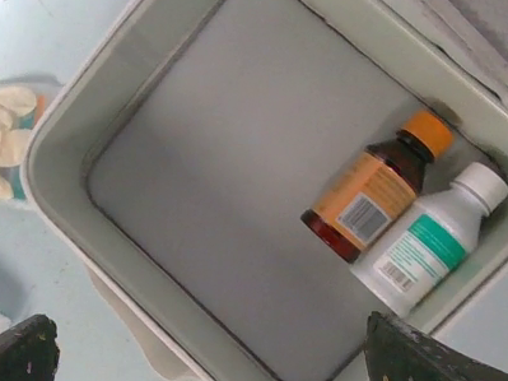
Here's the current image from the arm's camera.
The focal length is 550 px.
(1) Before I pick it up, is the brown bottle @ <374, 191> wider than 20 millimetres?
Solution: yes
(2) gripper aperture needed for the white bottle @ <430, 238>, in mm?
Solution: The width across the white bottle @ <430, 238> works out to 42 millimetres.
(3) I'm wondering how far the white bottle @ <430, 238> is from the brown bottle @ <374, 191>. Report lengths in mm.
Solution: A string stretched from the brown bottle @ <374, 191> to the white bottle @ <430, 238> would measure 43 millimetres.
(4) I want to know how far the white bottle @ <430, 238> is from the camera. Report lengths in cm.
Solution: The white bottle @ <430, 238> is at a depth of 32.0 centimetres.
